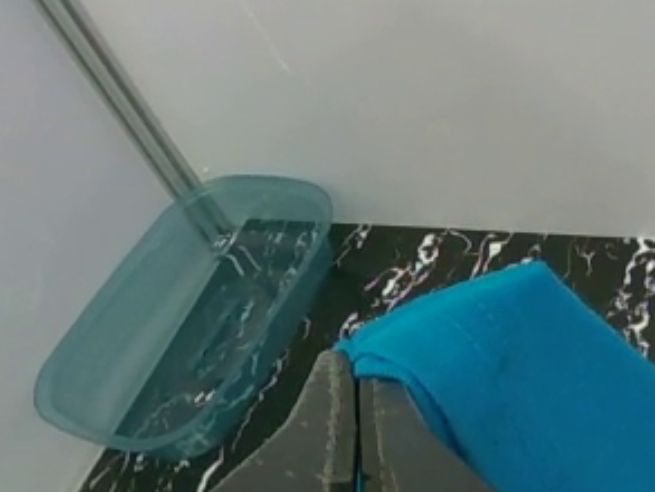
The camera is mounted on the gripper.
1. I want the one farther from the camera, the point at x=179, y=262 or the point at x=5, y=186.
The point at x=179, y=262.
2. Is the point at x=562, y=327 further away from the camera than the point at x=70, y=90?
No.
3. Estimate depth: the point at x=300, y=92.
About 89.3 centimeters.
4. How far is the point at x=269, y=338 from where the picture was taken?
About 93.5 centimeters.
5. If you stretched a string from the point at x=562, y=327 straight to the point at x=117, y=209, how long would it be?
About 91.5 centimeters.
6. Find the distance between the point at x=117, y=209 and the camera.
About 102.1 centimeters.
